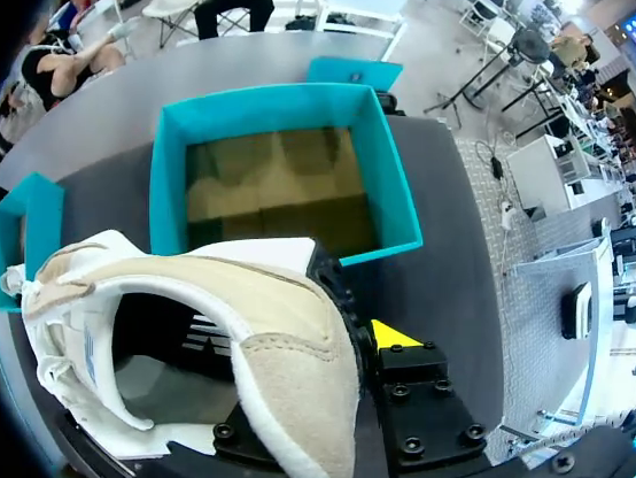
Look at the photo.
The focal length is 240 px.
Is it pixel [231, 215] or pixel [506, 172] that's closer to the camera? pixel [231, 215]
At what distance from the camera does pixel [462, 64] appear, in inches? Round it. 73
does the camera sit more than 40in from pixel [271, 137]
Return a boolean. False
